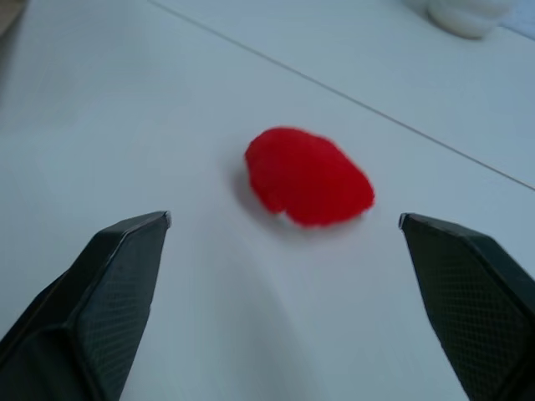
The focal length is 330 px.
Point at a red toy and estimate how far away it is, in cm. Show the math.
Position in the image: (309, 175)
Edge pixels: (259, 135), (345, 221)
Size in the image = √((345 - 259)² + (221 - 135)²) = 122 px
Actual size ≈ 6.9 cm
Depth = focal length · actual size / size in the image = 330 · 6.9 / 122 = 18.7 cm
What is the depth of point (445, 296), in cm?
7.6
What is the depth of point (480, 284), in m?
0.065
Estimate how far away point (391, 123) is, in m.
0.290
